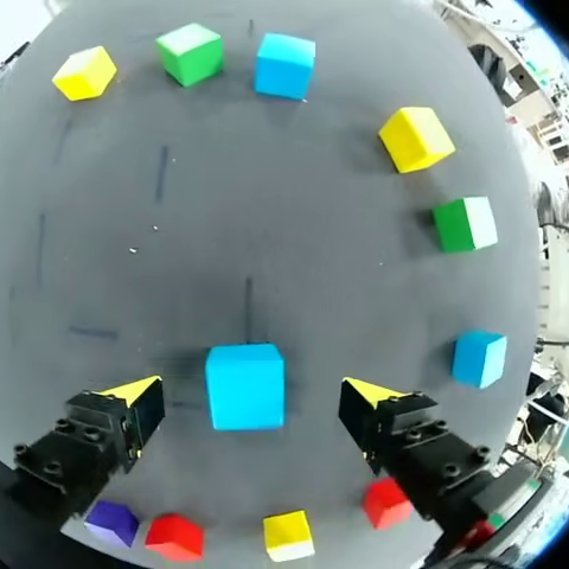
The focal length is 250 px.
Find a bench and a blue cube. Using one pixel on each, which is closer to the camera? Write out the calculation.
Bench: pixel (216, 213), depth ≈ 11.8 cm
Blue cube: pixel (244, 385), depth ≈ 9.1 cm
Compare the depths: 9.1 < 11.8
Answer: blue cube
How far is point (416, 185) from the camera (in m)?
0.121
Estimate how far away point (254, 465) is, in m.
0.122
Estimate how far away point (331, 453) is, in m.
0.124
